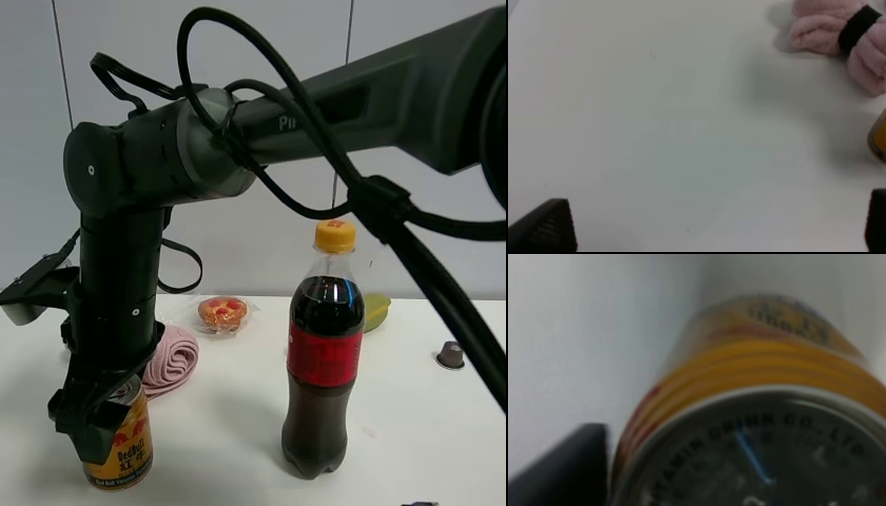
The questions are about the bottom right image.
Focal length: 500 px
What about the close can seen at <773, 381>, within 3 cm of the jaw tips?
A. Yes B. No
B
